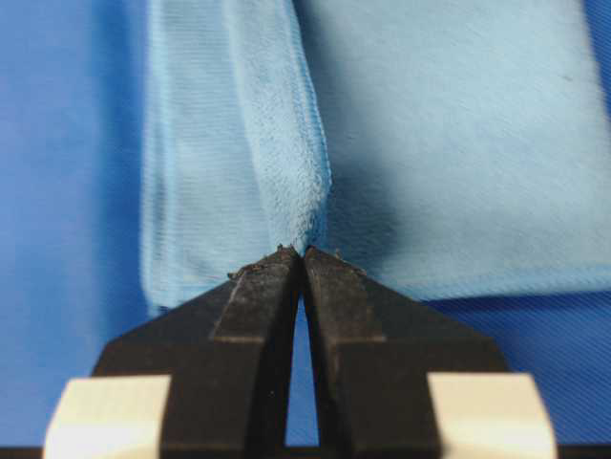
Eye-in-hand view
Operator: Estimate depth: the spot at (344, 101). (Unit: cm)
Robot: approximately 22.0 cm
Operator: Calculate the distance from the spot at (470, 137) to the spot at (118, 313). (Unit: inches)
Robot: approximately 5.4 in
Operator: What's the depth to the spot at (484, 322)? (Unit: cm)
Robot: approximately 20.2 cm
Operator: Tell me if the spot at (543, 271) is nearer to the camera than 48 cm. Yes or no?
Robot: yes
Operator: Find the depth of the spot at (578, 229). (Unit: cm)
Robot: approximately 20.1 cm
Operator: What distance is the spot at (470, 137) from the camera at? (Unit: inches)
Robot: approximately 8.3 in
